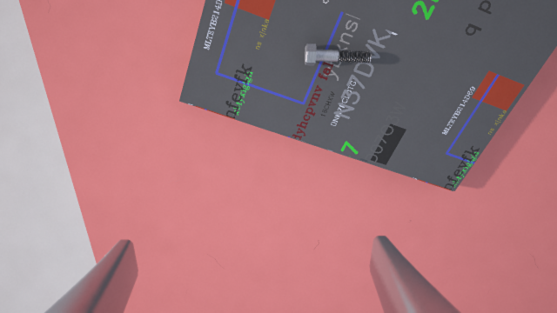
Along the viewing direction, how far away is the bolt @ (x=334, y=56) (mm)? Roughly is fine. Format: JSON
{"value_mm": 190}

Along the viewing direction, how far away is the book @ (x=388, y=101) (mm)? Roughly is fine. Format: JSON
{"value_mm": 210}

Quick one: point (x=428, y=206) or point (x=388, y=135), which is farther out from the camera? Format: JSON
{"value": "point (x=428, y=206)"}

